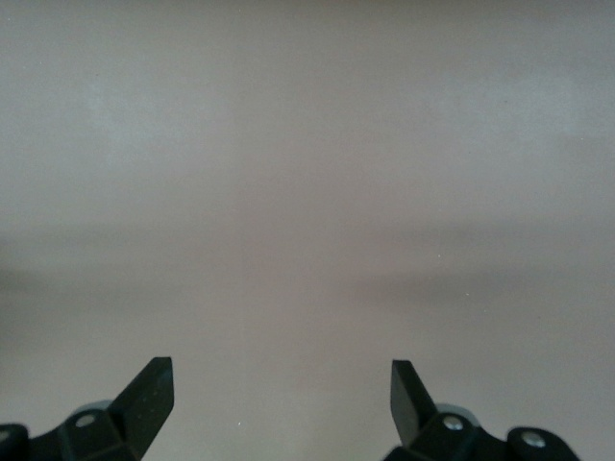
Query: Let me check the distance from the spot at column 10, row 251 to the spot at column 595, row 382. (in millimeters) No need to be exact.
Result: About 945 millimetres.
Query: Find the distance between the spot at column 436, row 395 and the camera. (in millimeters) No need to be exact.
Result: About 608 millimetres.
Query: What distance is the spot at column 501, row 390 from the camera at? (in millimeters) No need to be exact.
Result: About 608 millimetres.
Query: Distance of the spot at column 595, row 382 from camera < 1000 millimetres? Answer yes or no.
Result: Yes.
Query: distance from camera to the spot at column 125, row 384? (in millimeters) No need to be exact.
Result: About 597 millimetres.
